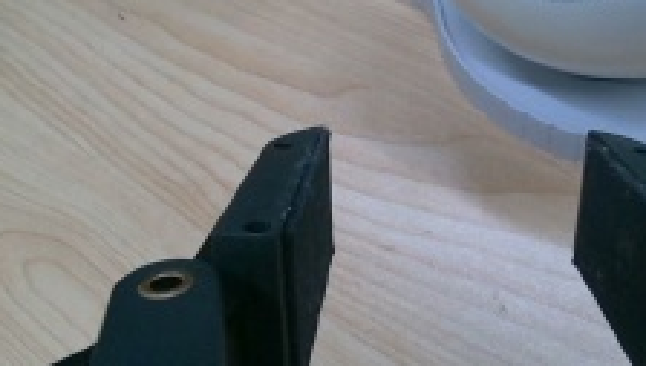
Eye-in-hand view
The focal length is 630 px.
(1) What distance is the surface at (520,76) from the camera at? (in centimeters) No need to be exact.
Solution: Looks like 22 centimeters.
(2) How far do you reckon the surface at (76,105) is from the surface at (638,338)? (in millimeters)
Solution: Estimated: 263 millimeters.
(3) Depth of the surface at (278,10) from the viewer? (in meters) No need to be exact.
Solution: About 0.30 meters from the camera.
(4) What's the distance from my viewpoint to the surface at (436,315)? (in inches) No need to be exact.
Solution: The depth is 7 inches.
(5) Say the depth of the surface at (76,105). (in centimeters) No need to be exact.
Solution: It's about 29 centimeters away.
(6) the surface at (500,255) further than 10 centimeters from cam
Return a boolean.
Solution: True
